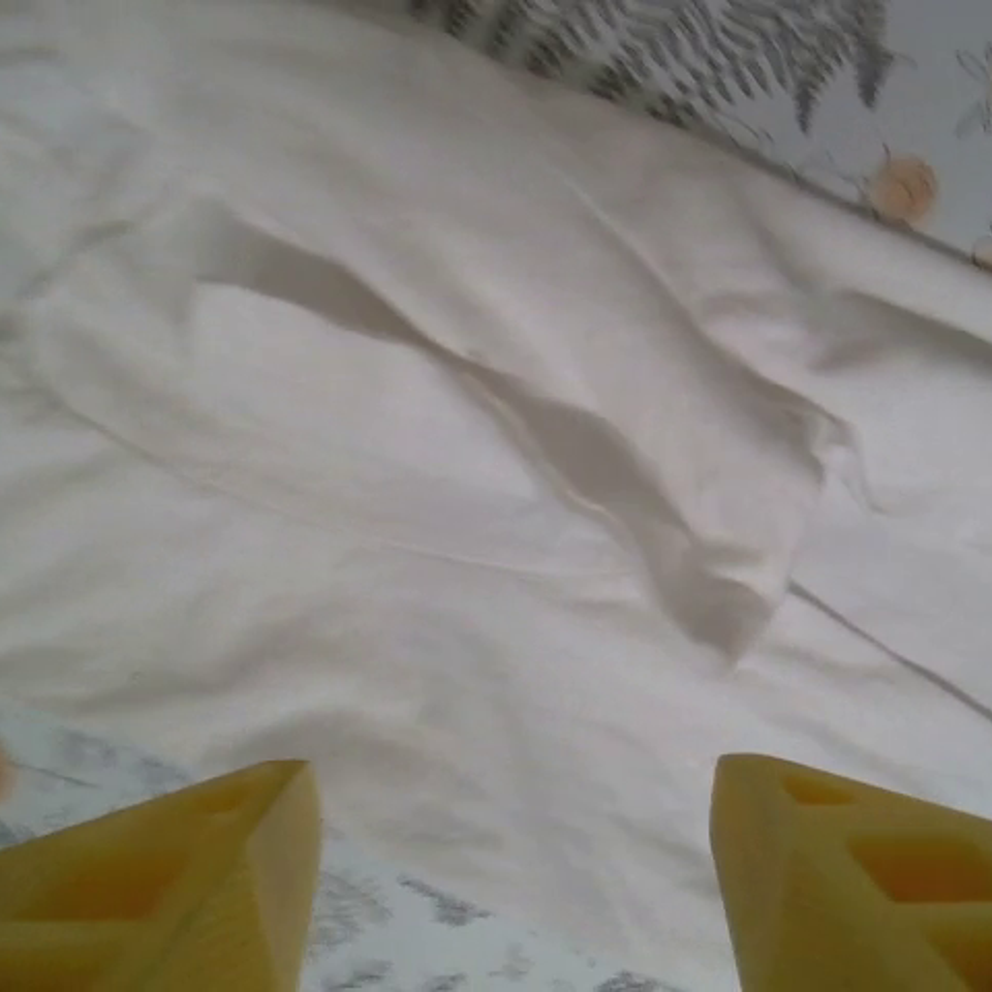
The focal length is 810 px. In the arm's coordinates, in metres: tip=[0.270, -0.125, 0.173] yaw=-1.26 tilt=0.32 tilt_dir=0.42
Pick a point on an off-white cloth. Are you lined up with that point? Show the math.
Off-white cloth: pixel (404, 418)
Where the gripper would land: (529, 535)
Error right in the picture ~ -0.039 m
Error up in the picture ~ 0.038 m
Picture right, in the arm's axes = (cos(yaw), sin(yaw)) = (cos(-1.26), sin(-1.26)) = (0.306, -0.952)
Picture up, in the arm's axes = (-sin(yaw), cos(yaw)) = (0.952, 0.306)
Move = error right * picture right + error up * picture up = -0.039 * (0.306, -0.952) + 0.038 * (0.952, 0.306) = (0.024, 0.049) m
Goal = tip + move = (0.270, -0.125) + (0.024, 0.049) = (0.294, -0.076) m
Distance to move = sqrt(0.024**2 + 0.049**2) = 0.055 m
Lined up (within 0.02 m)? 0.055 >= 0.02, so no
